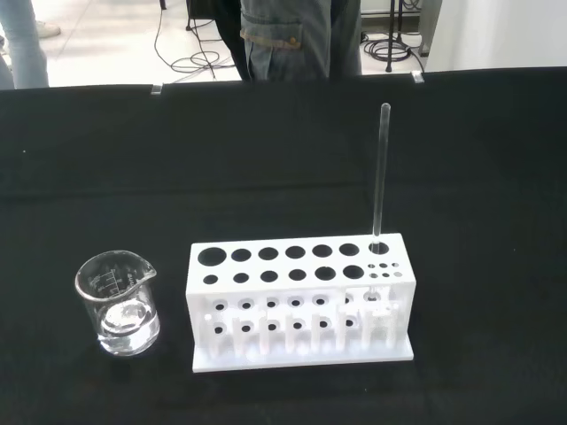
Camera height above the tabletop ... 49.3 centimeters
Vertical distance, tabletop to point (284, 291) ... 8.4 centimeters
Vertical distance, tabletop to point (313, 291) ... 8.2 centimeters
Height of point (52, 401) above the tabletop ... 0.0 centimeters
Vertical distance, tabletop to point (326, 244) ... 8.9 centimeters
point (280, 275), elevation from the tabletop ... 8.8 centimeters
